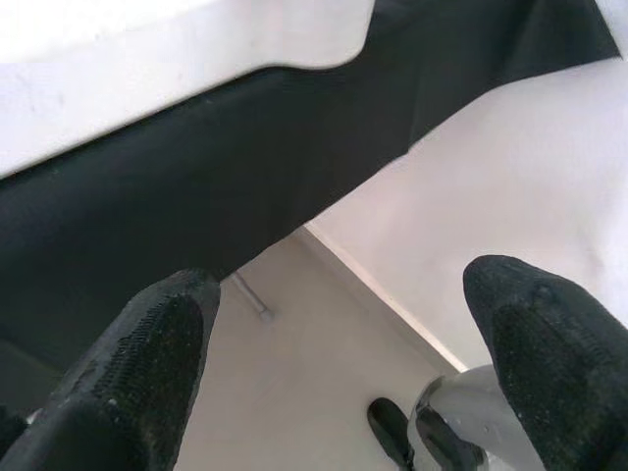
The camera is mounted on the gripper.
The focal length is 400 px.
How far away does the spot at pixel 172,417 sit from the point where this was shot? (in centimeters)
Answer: 7.2cm
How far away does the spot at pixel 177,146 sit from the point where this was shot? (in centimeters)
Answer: 19.3cm
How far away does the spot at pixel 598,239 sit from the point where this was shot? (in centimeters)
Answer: 43.5cm
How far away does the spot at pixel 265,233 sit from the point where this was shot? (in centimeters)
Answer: 28.9cm
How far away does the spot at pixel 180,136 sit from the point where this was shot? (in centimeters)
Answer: 19.2cm
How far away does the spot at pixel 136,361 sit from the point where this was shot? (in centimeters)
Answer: 6.5cm
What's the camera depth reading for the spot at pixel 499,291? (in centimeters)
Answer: 8.4cm
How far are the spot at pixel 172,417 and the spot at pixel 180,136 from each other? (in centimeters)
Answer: 14.9cm
